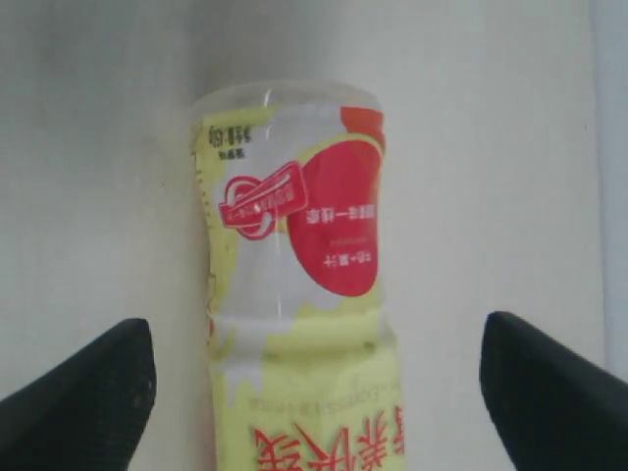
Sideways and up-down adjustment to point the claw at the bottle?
0.5 cm to the left; 0.5 cm up.
